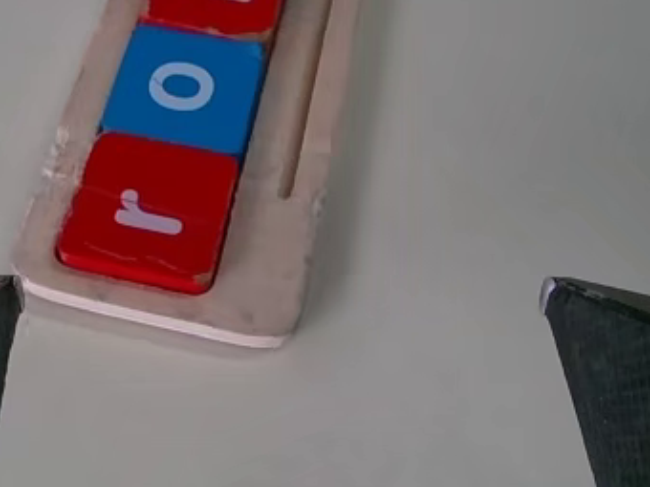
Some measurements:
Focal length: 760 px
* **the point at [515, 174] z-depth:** 18.6 centimeters.
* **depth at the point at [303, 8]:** 19.1 centimeters.
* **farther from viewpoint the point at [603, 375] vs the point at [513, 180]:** The point at [513, 180].
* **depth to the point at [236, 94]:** 17.0 centimeters.
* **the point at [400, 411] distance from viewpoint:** 15.6 centimeters.
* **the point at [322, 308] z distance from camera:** 16.2 centimeters.
